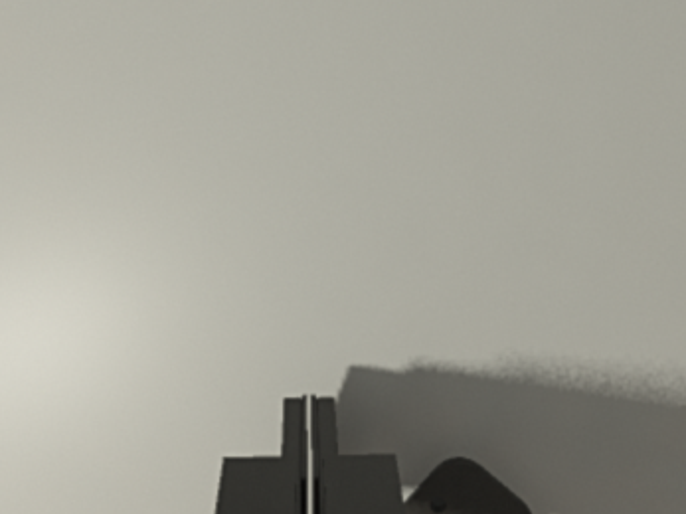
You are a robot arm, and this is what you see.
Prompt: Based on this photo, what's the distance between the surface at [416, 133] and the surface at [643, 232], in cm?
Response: 5

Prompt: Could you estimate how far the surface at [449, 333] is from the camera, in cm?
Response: 15

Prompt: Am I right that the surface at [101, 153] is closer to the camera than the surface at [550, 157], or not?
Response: No.

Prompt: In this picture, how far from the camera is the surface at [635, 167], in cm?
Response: 13

